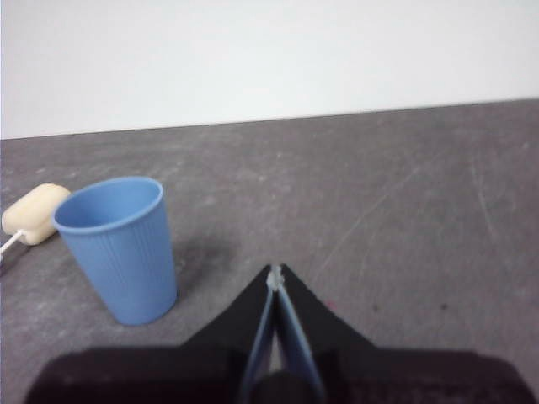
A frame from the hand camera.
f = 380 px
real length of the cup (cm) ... 11.8
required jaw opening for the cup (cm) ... 7.2
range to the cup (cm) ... 25.9
